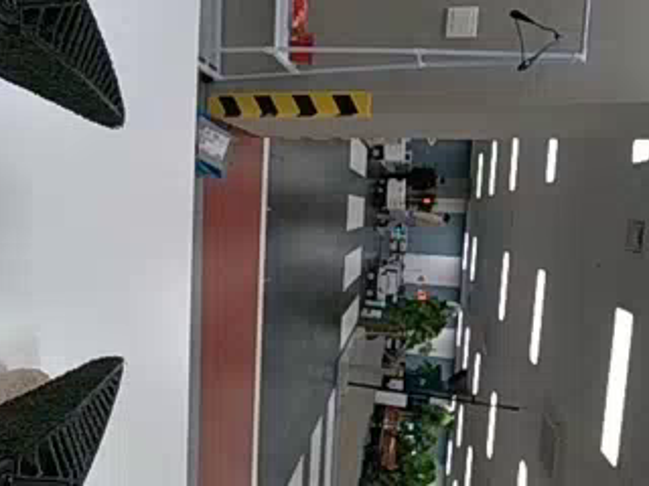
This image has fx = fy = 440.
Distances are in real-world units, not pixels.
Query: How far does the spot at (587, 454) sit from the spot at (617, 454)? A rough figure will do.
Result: 67 centimetres
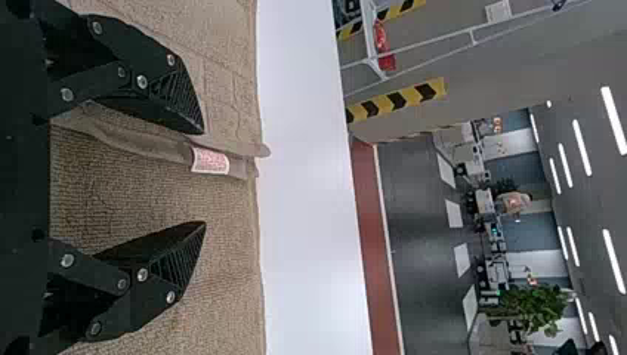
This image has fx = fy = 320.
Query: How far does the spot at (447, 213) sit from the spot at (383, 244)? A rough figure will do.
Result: 364 centimetres
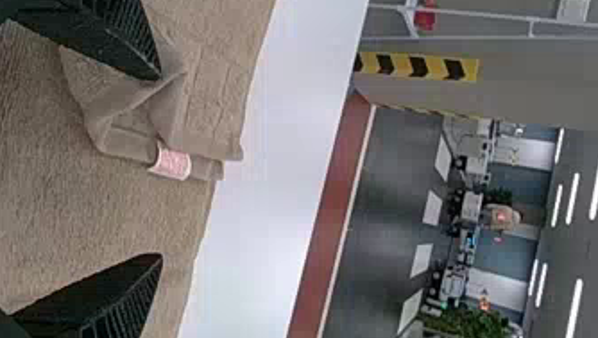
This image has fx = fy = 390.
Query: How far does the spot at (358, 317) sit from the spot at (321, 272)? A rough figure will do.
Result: 145 centimetres
